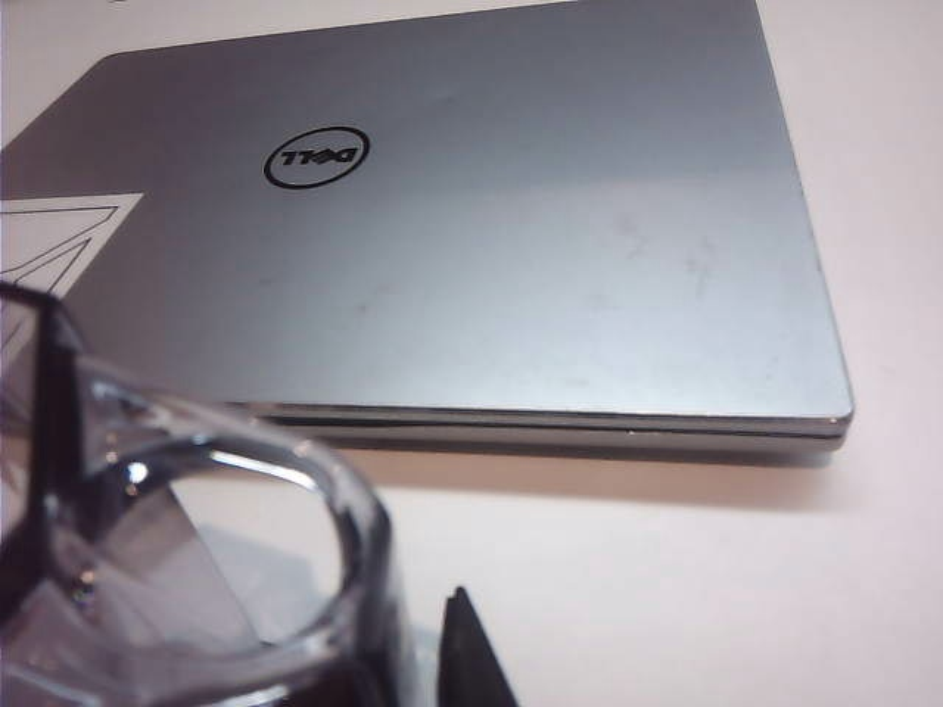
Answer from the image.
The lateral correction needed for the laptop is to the right.
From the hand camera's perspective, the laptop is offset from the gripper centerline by 0.8 cm up.
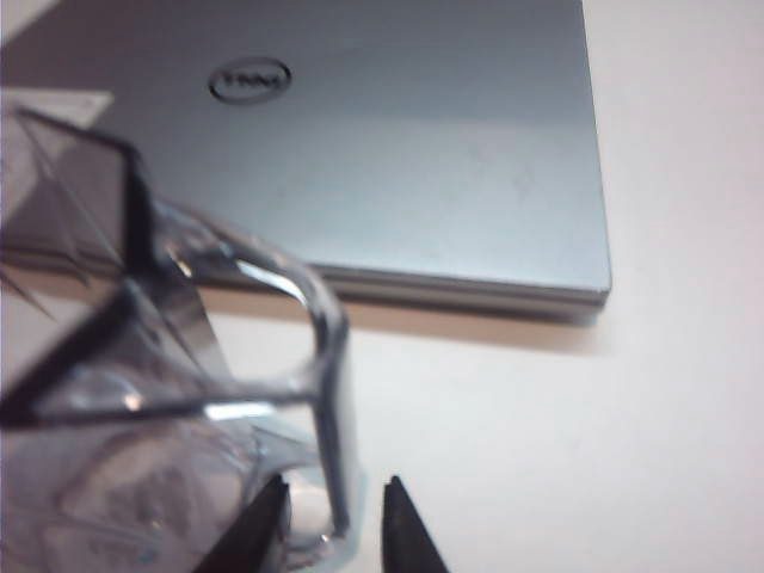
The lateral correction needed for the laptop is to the right.
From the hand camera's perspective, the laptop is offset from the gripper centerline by 1.3 cm up.
